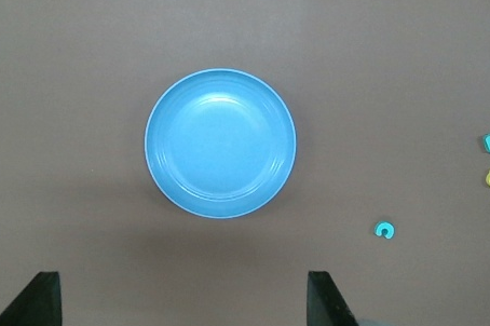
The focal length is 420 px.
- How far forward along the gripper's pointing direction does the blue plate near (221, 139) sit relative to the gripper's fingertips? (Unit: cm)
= 40.4
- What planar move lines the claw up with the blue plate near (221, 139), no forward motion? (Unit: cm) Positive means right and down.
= (2.3, -0.3)
